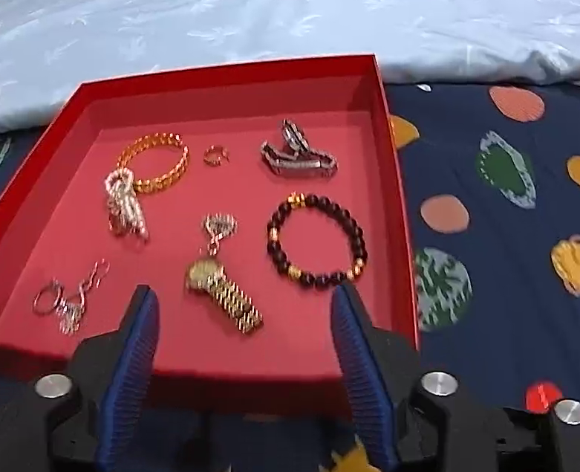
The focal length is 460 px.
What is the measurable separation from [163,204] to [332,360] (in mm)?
157

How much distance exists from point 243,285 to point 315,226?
57mm

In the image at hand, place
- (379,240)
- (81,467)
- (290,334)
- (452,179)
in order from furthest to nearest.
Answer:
(452,179)
(379,240)
(290,334)
(81,467)

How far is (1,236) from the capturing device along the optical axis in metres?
0.250

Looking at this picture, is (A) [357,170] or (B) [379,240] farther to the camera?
(A) [357,170]

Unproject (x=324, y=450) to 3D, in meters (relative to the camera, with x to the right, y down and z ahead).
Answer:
(0.017, 0.094, 0.186)

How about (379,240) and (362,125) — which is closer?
(379,240)

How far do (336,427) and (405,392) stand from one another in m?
0.124

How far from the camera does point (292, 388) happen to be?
167 mm

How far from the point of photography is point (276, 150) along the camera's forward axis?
0.310 m

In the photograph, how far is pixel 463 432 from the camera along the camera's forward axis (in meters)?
0.069

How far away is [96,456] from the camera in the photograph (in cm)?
6.5

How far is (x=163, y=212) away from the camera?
0.972 ft

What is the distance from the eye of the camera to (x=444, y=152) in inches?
11.96

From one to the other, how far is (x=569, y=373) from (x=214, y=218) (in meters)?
0.224

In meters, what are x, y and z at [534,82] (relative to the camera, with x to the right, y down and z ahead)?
(0.214, -0.124, 0.340)

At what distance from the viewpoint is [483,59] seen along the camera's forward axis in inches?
13.17

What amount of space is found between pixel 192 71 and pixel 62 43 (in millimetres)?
224

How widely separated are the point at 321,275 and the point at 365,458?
9.9 centimetres

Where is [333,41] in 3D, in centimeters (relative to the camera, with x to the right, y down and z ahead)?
(4.0, -16.2, 36.4)

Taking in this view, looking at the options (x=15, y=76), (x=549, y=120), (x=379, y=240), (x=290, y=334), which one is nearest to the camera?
(x=290, y=334)

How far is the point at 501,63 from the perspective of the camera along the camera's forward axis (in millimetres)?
333
